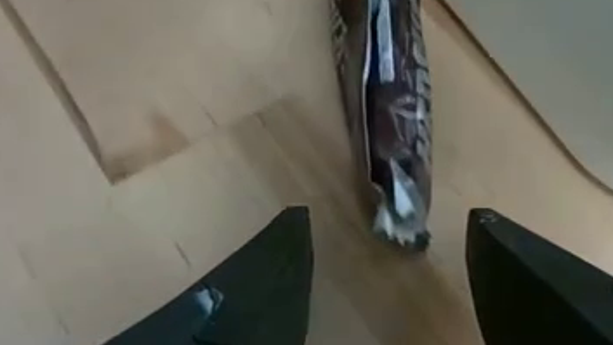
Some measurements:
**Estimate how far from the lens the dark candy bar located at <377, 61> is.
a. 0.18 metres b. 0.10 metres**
b

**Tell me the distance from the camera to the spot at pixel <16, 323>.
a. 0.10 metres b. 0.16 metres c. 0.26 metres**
a

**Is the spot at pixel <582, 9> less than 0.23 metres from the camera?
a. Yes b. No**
a

